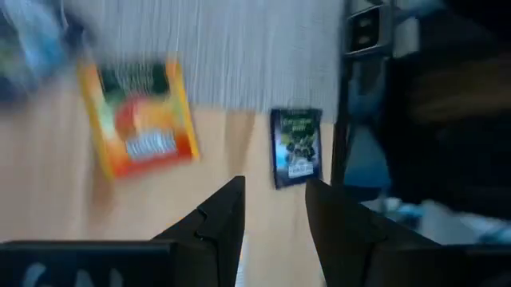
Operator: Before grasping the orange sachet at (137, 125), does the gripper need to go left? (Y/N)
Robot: Y
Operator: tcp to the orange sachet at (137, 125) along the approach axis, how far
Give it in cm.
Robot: 7.0 cm
